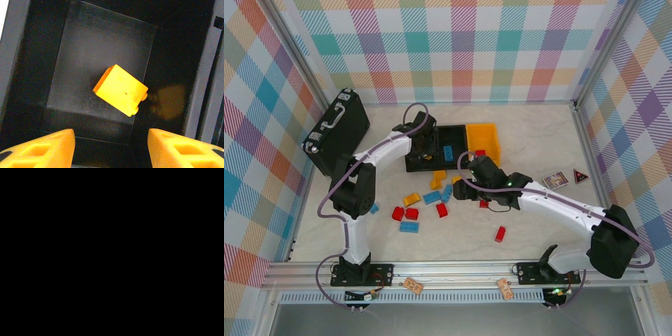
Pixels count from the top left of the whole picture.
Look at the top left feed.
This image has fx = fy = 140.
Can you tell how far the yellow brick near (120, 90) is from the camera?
about 4.8 in

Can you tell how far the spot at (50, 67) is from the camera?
about 5.1 in

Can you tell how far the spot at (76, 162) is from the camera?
about 4.5 in

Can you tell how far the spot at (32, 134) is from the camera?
about 4.8 in

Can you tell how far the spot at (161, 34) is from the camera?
about 5.6 in

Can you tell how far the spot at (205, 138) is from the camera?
about 3.4 in

